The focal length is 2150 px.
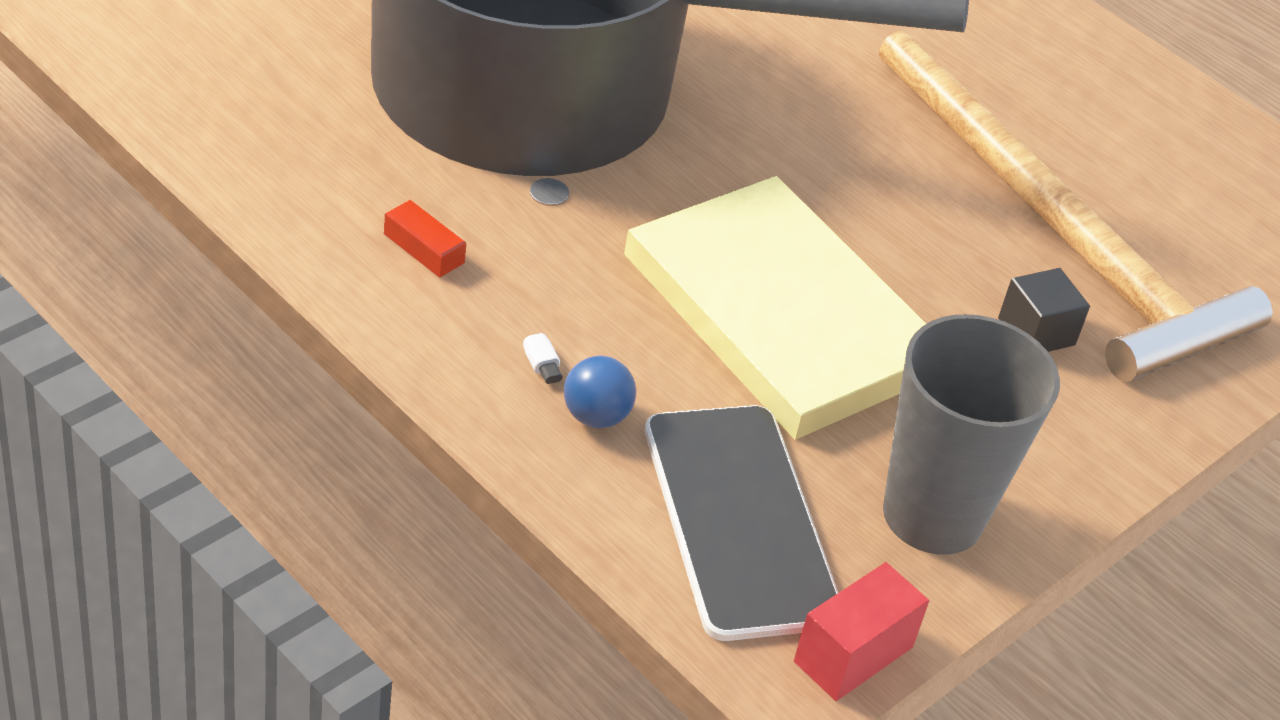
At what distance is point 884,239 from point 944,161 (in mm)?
94

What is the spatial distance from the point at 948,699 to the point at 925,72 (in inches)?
36.85

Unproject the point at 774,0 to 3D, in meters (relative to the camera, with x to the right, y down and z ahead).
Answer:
(0.081, -0.216, 1.291)

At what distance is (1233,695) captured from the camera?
87.64 inches

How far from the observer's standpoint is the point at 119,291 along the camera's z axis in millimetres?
2435

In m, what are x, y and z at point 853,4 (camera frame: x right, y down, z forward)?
(0.127, -0.212, 1.279)

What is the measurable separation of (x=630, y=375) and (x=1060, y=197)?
1.098 ft

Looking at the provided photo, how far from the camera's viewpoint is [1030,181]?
53.30 inches

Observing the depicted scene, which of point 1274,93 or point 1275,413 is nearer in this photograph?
point 1275,413

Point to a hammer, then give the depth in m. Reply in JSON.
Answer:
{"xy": [1083, 230], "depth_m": 1.325}

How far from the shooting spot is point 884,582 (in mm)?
1081

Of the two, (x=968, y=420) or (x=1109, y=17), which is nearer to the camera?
(x=968, y=420)

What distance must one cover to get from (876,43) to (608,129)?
0.812 feet

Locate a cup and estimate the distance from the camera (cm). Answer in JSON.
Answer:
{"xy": [952, 449], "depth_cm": 108.3}

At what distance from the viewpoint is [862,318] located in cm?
124.4

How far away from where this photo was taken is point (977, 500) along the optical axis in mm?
1115

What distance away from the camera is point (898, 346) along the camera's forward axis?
123.2cm

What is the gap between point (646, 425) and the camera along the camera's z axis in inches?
46.55

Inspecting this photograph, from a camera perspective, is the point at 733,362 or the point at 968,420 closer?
the point at 968,420
